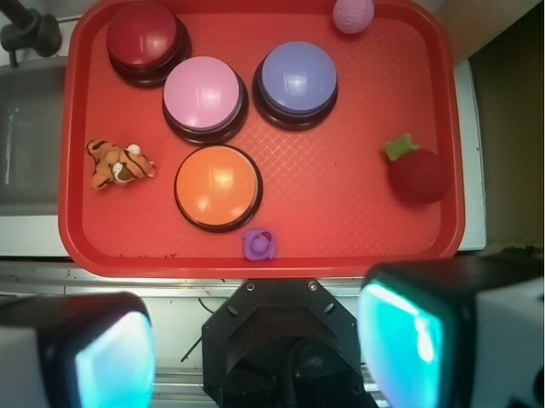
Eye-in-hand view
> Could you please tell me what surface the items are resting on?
They are resting on a red tray with a textured surface, placed beside a sink.
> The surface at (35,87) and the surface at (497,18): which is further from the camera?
surface at (35,87)
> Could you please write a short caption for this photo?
Colourful round buttons and small toys on a red tray, seen from above a robot gripper.
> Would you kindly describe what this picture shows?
A red tray holds four round push buttons in red, pink, blue and orange, along with a small tiger figure, a little purple object, a pink ball and a red plush-like item with a green top, with gripper parts visible at the bottom.
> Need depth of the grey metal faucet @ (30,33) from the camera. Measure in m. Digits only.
0.269
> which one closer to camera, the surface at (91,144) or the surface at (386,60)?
surface at (91,144)
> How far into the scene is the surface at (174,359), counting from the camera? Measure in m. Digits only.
0.277
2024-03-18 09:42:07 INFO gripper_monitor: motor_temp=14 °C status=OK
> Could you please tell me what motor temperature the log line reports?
14 °C
